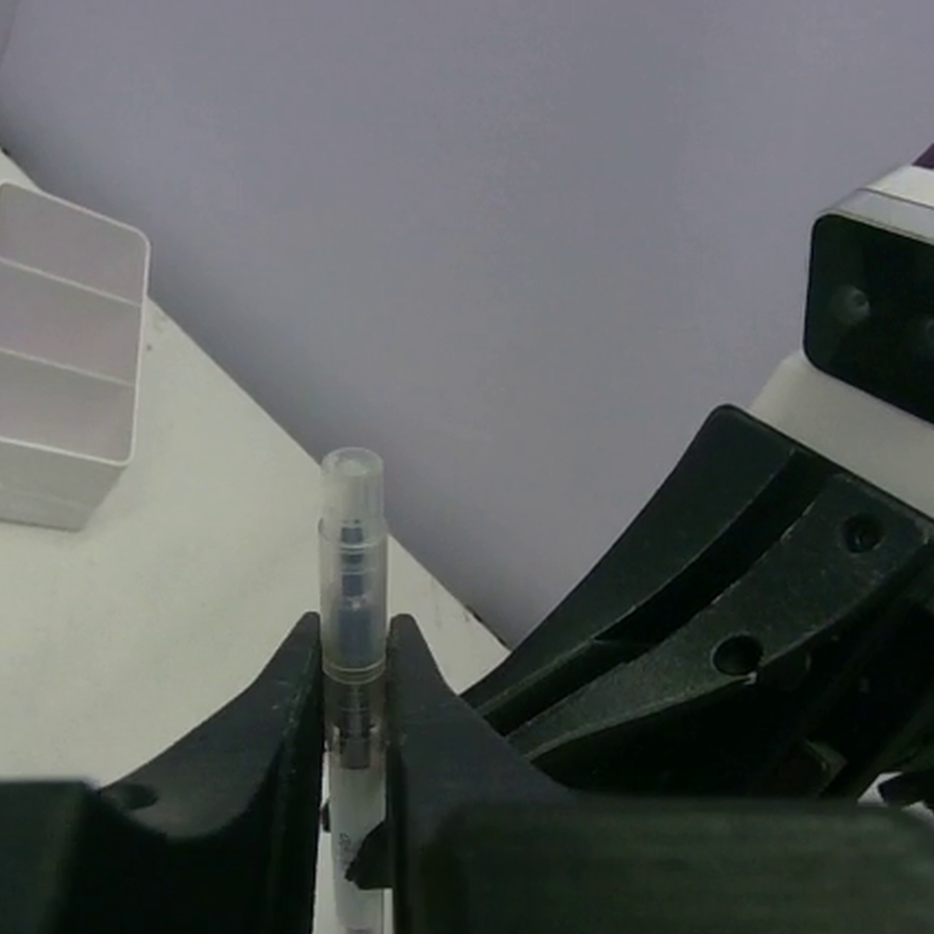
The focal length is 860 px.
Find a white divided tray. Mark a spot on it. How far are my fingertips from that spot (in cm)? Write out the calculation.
Where the fingertips would meet: at (349, 674), depth ≈ 14.8 cm
White divided tray: at (44, 448), depth ≈ 47.9 cm
Ahead = object depth - fingertip depth = 47.9 - 14.8 = 33.1 cm
Right of the fingertips ≈ -19.0 cm
Down from the fingertips ≈ -7.2 cm
Straight-line distance = √(ahead² + right² + down²) = √(33.1² + (-19.0)² + (-7.2)²) = 38.8 cm
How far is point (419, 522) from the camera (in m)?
0.78
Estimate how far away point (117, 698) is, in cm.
49.2
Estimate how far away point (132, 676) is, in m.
0.51
